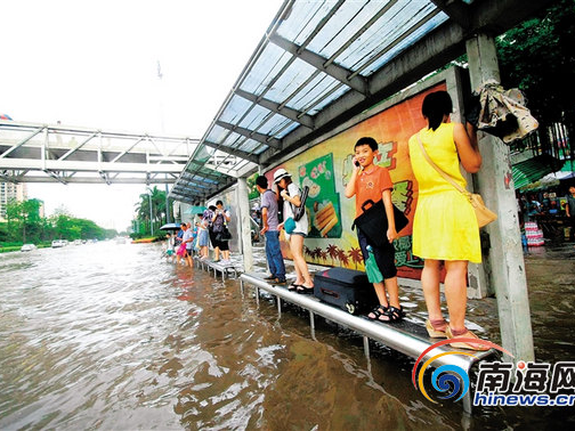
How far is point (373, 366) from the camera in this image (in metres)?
2.56

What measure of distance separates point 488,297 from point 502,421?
1.85m

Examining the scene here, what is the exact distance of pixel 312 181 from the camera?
19.2ft

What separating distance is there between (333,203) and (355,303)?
9.23ft

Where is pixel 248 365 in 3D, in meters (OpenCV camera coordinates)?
(-0.41, 1.51, 2.69)

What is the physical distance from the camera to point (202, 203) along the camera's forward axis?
16.4m

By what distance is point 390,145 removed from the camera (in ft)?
13.4

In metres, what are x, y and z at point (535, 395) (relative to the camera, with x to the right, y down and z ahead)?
(1.76, 1.28, 2.01)

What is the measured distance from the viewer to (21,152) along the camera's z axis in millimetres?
13484

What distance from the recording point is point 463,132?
210 centimetres

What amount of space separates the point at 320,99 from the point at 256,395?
420cm

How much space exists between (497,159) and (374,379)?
2.11 metres

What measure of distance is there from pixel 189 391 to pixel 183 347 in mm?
1034

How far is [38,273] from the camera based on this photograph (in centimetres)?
1224

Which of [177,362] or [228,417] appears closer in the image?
[228,417]

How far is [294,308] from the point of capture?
181 inches

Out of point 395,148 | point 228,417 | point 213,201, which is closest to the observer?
point 228,417

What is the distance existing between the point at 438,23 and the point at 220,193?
39.6 ft

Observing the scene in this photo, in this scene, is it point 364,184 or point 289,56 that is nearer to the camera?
point 364,184

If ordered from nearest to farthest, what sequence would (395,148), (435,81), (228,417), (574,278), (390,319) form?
(228,417)
(390,319)
(435,81)
(395,148)
(574,278)

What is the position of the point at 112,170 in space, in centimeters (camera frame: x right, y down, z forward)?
(-980, -252, 1443)

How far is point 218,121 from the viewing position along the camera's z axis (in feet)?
18.0

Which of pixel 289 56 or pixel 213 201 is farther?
pixel 213 201
